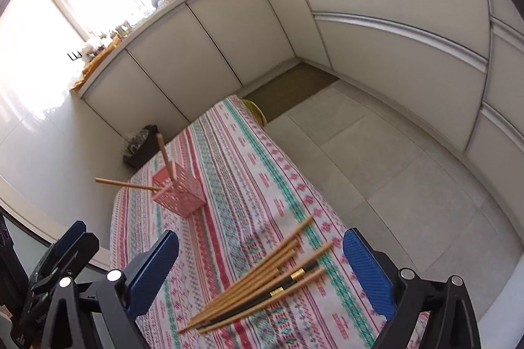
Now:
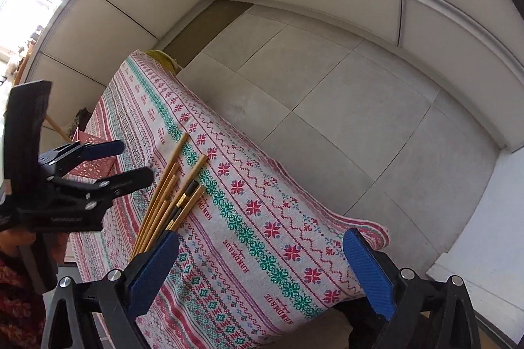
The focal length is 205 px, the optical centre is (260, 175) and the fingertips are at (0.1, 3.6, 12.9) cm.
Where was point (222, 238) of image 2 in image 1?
[332, 311]
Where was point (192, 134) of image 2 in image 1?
[316, 218]
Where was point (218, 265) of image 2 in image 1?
[321, 332]
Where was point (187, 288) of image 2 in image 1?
[278, 345]
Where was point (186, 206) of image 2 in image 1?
[303, 280]
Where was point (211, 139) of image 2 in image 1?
[337, 230]
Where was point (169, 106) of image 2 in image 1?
[289, 180]
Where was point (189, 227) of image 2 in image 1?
[299, 298]
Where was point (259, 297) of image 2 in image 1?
out of view
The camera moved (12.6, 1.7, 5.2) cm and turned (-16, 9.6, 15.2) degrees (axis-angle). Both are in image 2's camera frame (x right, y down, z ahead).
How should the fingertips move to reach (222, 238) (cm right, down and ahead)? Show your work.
Same point in image 1: (332, 311)
Lens distortion: too large to triangulate
Depth ≈ 20.5 cm
Right of the camera ≈ -4.0 cm
Down from the camera ≈ 6.5 cm
From the fingertips = (right, down, depth) - fingertips = (-4.0, 6.5, 20.5) - (0.1, 3.6, 12.9) = (-4.1, 2.9, 7.6) cm
Is that point where the fingertips would close? no
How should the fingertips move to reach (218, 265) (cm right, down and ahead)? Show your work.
Same point in image 1: (321, 332)
Lens distortion: too large to triangulate
Depth ≈ 20.1 cm
Right of the camera ≈ -4.5 cm
Down from the camera ≈ 9.7 cm
From the fingertips = (right, down, depth) - fingertips = (-4.5, 9.7, 20.1) - (0.1, 3.6, 12.9) = (-4.6, 6.1, 7.2) cm
Is that point where the fingertips would close? no
